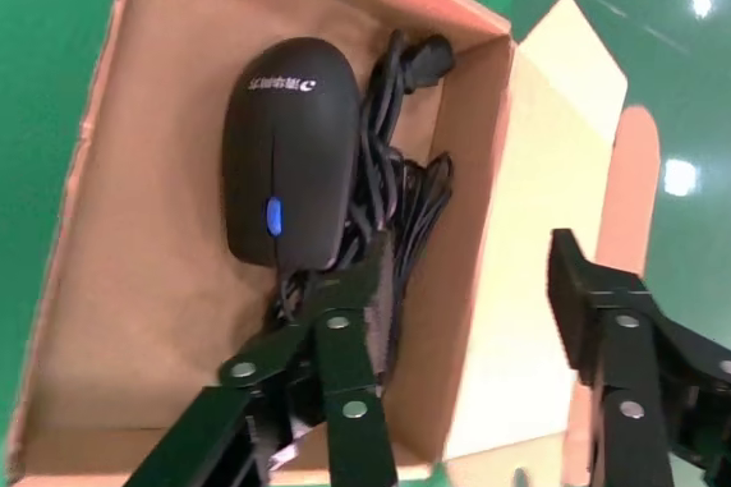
Question: How wide is the black mouse where the fingers would close on it, in millimeters? A rough figure will do.
Answer: approximately 50 mm

Question: wondering how long the black mouse is
Measure in millimeters. A rough figure will do.
Answer: approximately 87 mm

Question: Estimate the camera's range to the box at (152, 302). Measure in millimeters. A rough figure will do.
Answer: approximately 201 mm

